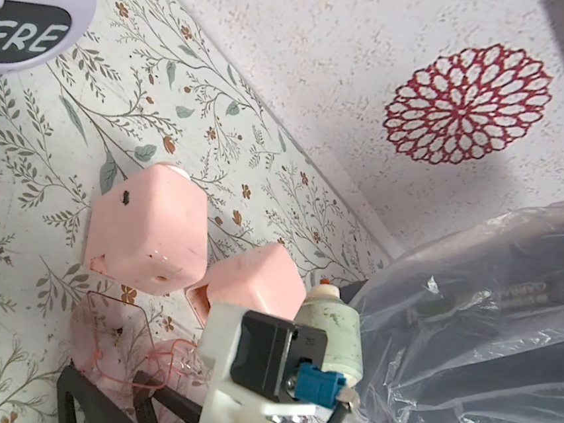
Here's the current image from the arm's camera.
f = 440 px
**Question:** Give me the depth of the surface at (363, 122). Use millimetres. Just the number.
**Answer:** 656

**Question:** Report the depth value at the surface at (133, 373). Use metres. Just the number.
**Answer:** 0.289

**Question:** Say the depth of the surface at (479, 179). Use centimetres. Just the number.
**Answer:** 73.4

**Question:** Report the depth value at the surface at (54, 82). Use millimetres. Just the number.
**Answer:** 304

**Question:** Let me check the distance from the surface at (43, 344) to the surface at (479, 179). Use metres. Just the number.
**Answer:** 0.648

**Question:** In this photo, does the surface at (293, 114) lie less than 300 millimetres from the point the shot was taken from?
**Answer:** No.

